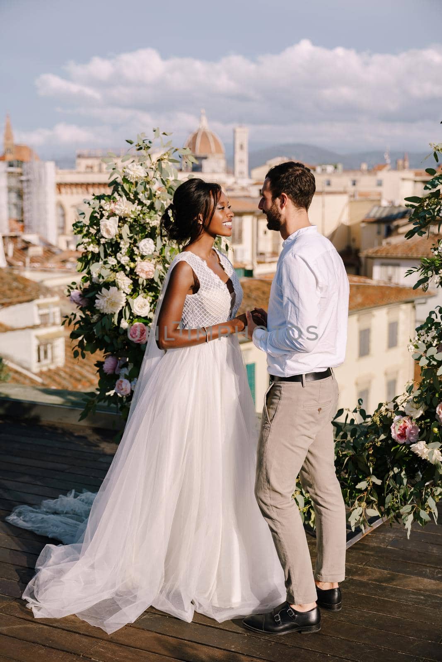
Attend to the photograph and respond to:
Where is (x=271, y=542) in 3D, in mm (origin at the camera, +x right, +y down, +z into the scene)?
(183, 764, 2564)

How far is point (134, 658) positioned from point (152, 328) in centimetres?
112

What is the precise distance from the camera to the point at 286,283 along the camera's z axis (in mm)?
2115

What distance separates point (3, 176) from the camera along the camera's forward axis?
4344 cm

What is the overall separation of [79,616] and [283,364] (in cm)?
116

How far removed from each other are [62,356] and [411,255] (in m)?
17.4

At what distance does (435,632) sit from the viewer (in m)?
2.34

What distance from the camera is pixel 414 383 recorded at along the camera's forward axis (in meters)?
2.73

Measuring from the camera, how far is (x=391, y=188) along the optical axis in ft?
172

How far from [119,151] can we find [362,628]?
60.3m

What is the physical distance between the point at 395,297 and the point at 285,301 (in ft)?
66.0

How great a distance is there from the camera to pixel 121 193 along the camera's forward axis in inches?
134

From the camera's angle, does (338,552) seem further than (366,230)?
No

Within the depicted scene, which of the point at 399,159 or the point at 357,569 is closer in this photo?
the point at 357,569

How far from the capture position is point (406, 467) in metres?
2.77

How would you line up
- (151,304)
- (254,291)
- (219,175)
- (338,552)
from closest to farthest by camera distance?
1. (338,552)
2. (151,304)
3. (254,291)
4. (219,175)

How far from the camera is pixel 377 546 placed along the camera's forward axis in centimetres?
307

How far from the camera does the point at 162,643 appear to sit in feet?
7.51

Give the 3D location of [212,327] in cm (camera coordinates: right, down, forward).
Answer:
(-3, -1, 249)

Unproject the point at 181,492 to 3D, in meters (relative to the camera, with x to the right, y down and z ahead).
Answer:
(-0.14, 0.58, 2.55)

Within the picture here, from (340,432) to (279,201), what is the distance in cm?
130

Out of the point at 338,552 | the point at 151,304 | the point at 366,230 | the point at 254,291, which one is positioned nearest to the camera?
the point at 338,552

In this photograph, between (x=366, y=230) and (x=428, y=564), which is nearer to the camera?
(x=428, y=564)
